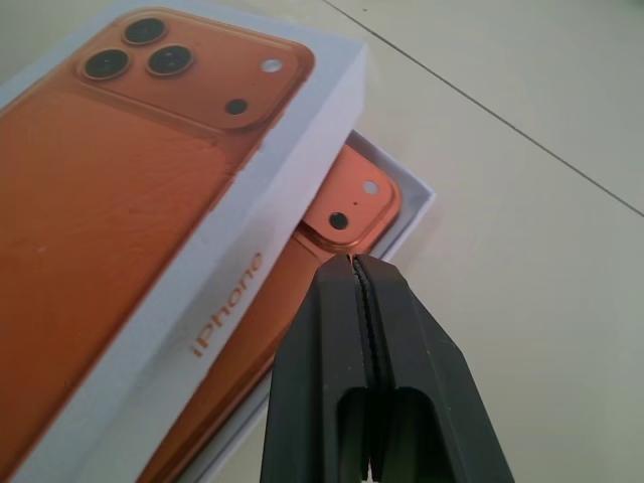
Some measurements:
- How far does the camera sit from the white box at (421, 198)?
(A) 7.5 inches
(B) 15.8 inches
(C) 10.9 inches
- A
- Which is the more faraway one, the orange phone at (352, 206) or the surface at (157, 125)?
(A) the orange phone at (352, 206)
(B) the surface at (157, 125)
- A
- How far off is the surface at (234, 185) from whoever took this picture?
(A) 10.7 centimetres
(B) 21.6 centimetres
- A
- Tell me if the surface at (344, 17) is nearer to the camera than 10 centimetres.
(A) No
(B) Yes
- A
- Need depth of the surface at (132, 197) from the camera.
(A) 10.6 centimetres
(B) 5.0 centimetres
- A
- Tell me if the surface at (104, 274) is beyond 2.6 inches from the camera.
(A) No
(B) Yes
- B
